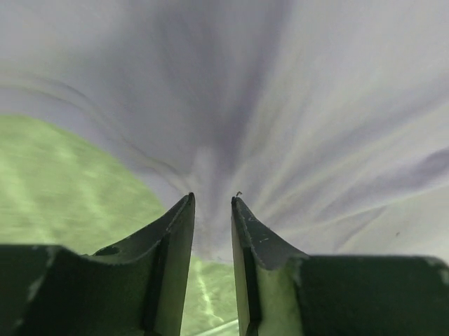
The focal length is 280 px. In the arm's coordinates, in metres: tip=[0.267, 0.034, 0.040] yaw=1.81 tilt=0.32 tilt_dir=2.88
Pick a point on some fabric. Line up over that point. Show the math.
Fabric: at (306, 106)
Going straight down, the gripper lands at: (207, 170)
Offset right in the picture ≈ 0.058 m
Offset up in the picture ≈ 0.040 m
Picture right, in the arm's axes = (cos(yaw), sin(yaw)) = (cos(1.81), sin(1.81)) = (-0.237, 0.972)
Picture up, in the arm's axes = (-sin(yaw), cos(yaw)) = (-0.972, -0.237)
Move = offset right × picture right + offset up × picture up = 0.058 × (-0.237, 0.972) + 0.040 × (-0.972, -0.237) = (-0.053, 0.047) m
Target = tip + move = (0.267, 0.034) + (-0.053, 0.047) = (0.214, 0.081) m
Length of the move = √((-0.053)² + 0.047²) = 0.071 m
Lined up before the move (within 0.02 m)? 0.071 ≥ 0.02, so no
